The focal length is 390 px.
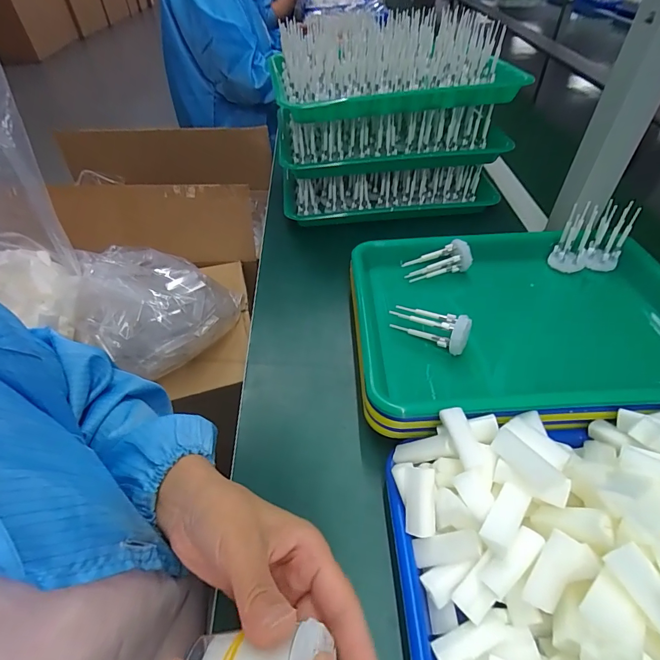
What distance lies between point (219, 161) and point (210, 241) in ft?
1.100

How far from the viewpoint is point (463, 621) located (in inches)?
9.92

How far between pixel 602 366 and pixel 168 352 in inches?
23.41

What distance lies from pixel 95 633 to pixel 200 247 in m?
0.791

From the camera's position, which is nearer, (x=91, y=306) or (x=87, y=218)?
(x=91, y=306)

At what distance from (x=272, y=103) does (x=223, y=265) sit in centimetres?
52.4

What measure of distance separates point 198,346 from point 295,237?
0.817 ft

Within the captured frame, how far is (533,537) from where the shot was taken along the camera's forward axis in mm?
246

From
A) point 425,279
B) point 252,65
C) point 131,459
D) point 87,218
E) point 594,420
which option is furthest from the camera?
point 252,65

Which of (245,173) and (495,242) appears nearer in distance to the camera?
(495,242)

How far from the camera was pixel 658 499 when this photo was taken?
235 mm

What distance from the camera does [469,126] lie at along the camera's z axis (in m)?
0.587

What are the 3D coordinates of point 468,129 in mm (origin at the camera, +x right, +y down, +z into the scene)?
(208, -302, 592)

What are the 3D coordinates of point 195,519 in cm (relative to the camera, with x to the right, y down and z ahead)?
(-8.1, 11.3, 23.6)

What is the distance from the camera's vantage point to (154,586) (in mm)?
245

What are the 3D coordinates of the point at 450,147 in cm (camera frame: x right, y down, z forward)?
(17.5, -26.5, 57.1)

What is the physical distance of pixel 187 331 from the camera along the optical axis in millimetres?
638

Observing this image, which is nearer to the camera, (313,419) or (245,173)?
(313,419)

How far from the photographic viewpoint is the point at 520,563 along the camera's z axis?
24.1 centimetres

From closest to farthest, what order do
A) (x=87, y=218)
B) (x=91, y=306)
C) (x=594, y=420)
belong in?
(x=594, y=420)
(x=91, y=306)
(x=87, y=218)

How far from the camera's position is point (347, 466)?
347 millimetres

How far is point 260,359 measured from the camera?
439mm

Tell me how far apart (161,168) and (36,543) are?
1.131 meters
